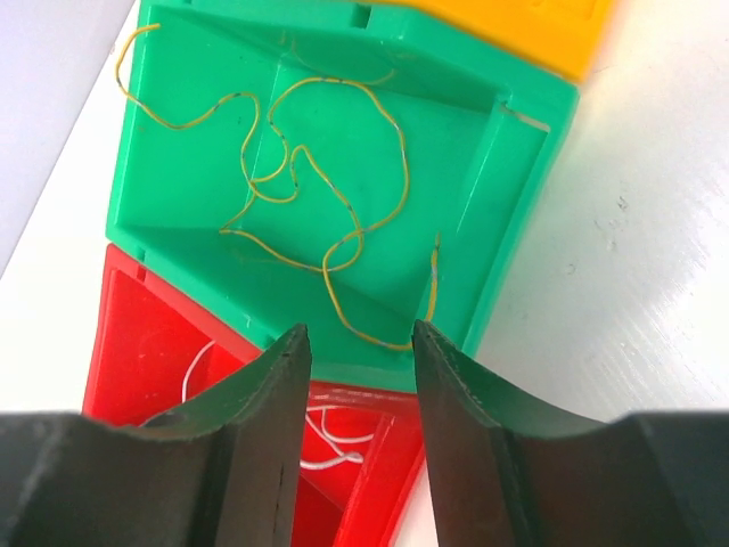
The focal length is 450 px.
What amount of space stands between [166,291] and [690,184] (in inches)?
8.32

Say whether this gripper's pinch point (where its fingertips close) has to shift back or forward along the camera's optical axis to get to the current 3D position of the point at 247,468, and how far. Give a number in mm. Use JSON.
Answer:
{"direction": "back", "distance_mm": 77}

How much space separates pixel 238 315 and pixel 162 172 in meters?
0.096

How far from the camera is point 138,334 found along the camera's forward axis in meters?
0.241

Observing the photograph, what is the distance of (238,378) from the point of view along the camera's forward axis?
9.7 centimetres

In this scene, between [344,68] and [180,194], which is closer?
[344,68]

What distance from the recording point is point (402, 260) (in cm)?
21.2

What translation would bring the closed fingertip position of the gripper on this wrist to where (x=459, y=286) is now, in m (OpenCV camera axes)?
(0.035, -0.015, 0.008)

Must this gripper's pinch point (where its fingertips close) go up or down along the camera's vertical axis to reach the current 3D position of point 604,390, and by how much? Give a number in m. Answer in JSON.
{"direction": "down", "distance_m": 0.026}

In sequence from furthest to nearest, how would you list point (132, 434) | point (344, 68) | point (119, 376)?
point (119, 376)
point (344, 68)
point (132, 434)

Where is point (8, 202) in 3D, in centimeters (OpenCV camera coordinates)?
(-35.1, -7.6, 43.2)

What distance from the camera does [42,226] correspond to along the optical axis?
1.465ft

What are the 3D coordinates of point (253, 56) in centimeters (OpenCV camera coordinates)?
(-5.7, -11.3, 22.4)

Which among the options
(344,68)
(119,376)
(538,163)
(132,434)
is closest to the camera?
(132,434)

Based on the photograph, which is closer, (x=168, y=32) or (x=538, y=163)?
(x=538, y=163)

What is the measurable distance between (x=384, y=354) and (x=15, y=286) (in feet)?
1.701

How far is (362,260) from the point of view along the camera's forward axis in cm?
22.3

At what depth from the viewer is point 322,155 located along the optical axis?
0.756 ft

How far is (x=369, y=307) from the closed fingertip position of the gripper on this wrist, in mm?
61

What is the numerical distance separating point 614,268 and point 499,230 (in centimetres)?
5.4

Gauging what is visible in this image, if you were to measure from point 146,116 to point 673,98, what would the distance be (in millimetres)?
214

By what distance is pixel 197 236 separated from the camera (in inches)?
9.19

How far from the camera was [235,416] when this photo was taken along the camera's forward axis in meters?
0.075

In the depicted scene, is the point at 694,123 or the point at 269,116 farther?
the point at 269,116

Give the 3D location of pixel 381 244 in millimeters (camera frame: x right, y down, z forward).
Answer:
(7, -17, 217)

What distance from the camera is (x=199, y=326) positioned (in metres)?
0.190

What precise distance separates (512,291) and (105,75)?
1.212 ft
